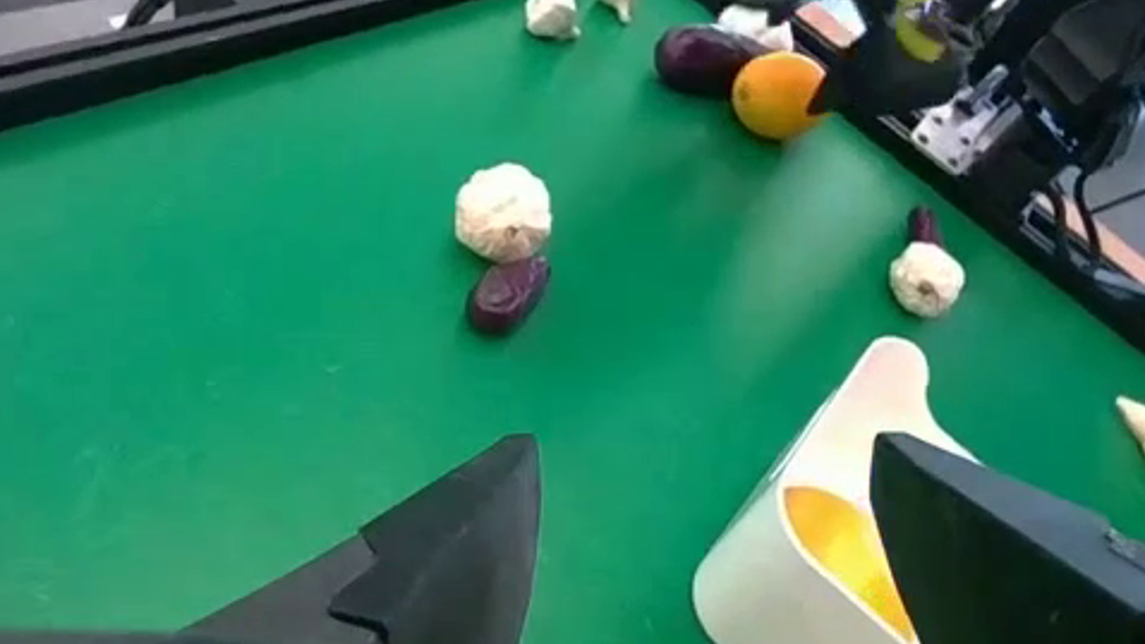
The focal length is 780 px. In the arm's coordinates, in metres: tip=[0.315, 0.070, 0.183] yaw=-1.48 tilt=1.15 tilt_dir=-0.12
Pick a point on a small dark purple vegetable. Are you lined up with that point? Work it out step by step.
Small dark purple vegetable: at (509, 290)
Spot straight below the gripper: below the picture
Error right in the picture: about 0.001 m
Error up in the picture: about 0.193 m
Picture right, in the arm's axes = (cos(yaw), sin(yaw)) = (cos(-1.48), sin(-1.48)) = (0.091, -0.996)
Picture up, in the arm's axes = (-sin(yaw), cos(yaw)) = (0.996, 0.091)
Move = error right * picture right + error up * picture up = 0.001 * (0.091, -0.996) + 0.193 * (0.996, 0.091) = (0.192, 0.017) m
Goal = tip + move = (0.315, 0.070) + (0.192, 0.017) = (0.507, 0.087) m
Distance to move = sqrt(0.192^2 + 0.017^2) = 0.193 m
Lined up (within 0.02 m)? 0.193 >= 0.02, so no
